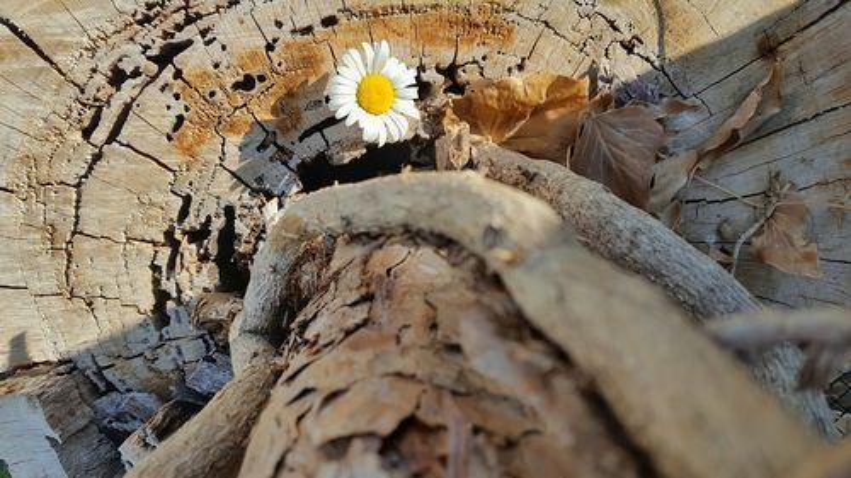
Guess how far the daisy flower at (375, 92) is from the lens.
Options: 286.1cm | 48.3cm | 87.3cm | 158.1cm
48.3cm
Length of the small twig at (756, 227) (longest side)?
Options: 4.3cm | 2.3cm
4.3cm
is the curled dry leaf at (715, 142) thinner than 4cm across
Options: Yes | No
Yes
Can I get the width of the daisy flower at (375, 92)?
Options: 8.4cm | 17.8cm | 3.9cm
3.9cm
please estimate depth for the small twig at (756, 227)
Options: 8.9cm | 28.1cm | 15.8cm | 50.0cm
50.0cm
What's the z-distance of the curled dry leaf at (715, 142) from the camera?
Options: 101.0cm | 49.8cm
49.8cm
